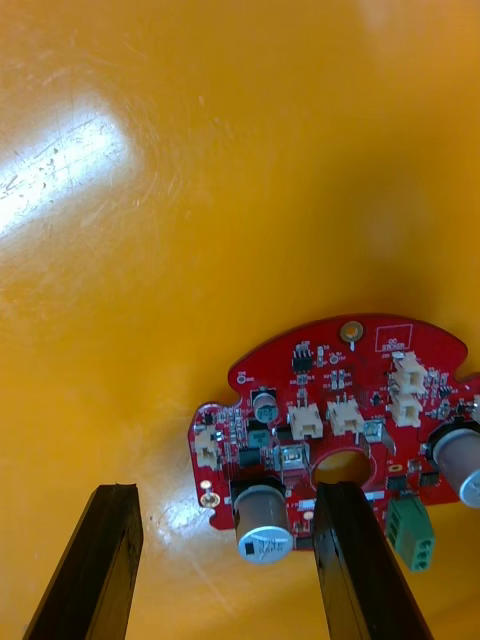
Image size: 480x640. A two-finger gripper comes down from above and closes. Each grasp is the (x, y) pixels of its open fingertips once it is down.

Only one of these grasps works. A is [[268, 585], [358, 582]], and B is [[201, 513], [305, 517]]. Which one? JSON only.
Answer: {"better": "B", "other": "misses"}

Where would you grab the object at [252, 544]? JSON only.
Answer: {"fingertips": [[196, 521], [319, 498]]}

